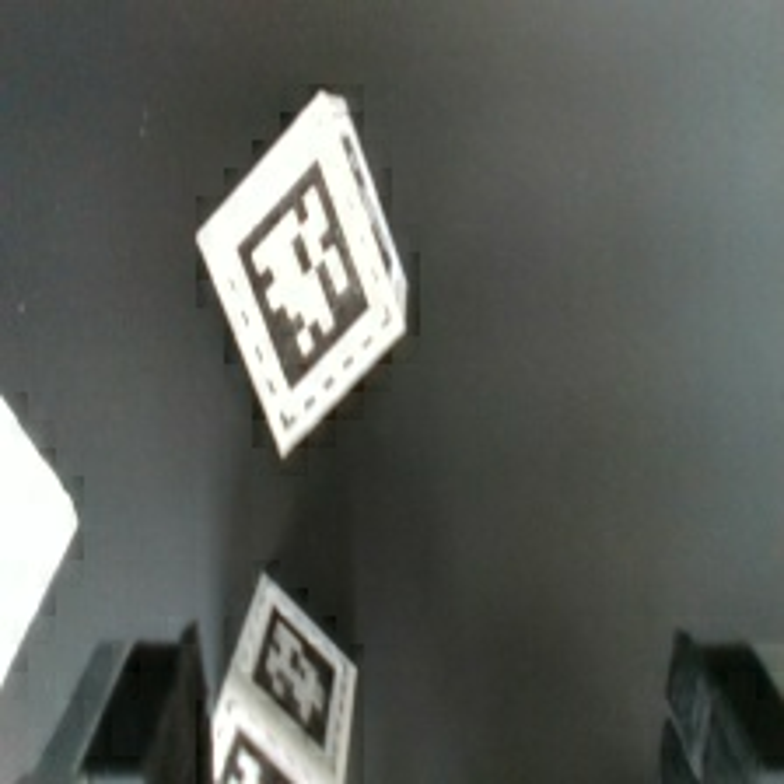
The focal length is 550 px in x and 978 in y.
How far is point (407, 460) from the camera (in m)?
0.149
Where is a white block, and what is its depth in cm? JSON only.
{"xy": [302, 264], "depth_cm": 11.4}
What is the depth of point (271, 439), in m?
0.149
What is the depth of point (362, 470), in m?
0.150
